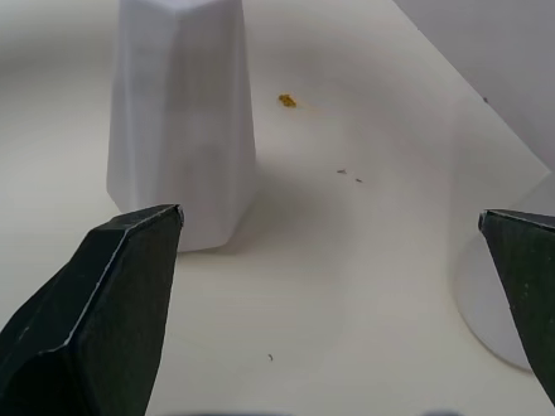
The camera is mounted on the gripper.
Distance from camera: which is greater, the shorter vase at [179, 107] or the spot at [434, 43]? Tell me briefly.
The spot at [434, 43], I'd say.
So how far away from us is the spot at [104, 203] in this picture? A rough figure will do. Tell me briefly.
Around 28 centimeters.
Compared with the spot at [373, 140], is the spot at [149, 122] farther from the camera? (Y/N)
N.
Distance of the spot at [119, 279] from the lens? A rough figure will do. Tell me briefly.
That's 7 centimeters.
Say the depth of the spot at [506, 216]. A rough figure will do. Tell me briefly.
Maybe 9 centimeters.
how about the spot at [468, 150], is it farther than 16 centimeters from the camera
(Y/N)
Y.
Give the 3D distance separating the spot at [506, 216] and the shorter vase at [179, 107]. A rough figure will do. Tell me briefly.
Roughly 14 centimeters in a straight line.
